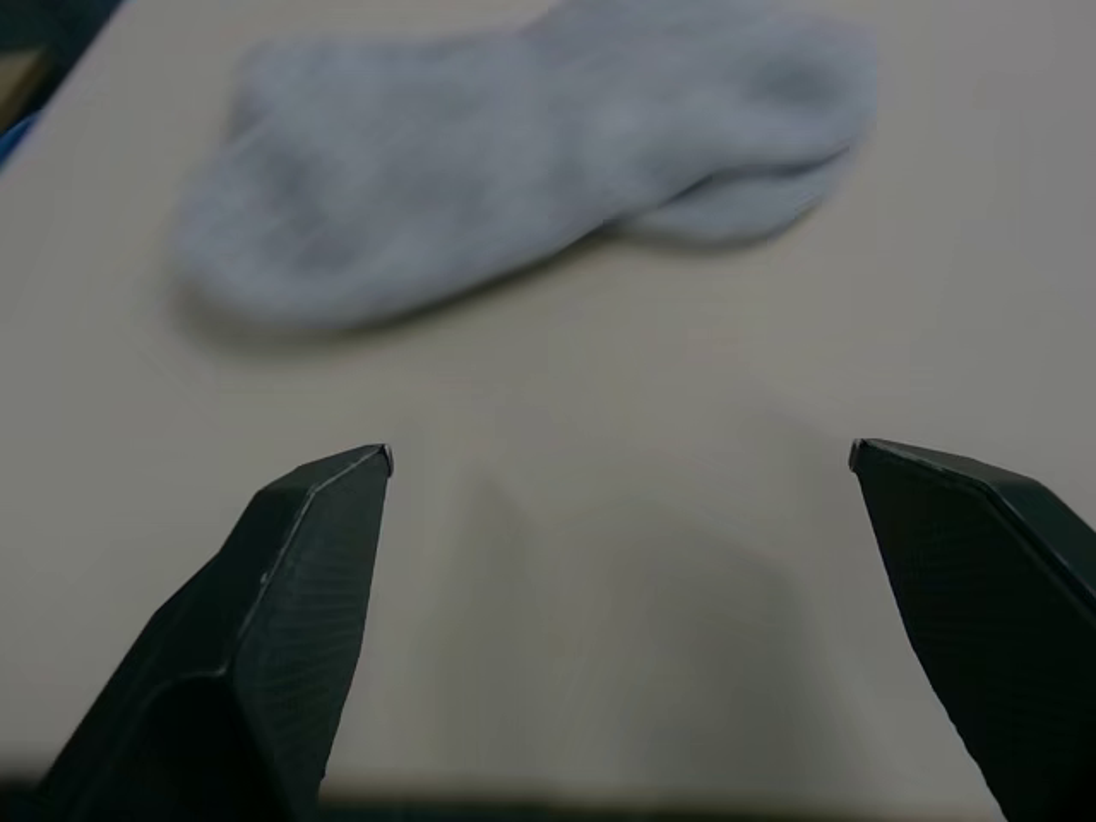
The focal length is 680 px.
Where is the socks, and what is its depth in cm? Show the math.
Location: (514, 153)
Endpoints: (180, 203), (876, 106)
Span in pixels = sqrt((876 - 180)^2 + (203 - 106)^2) = 703 px
True span ≈ 19.6 cm
Distance from the camera = focal length * true span / span in pixels = 680 * 19.6 / 703 = 19.0 cm
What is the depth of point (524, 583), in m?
0.122
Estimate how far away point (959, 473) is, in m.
0.075
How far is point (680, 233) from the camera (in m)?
0.168
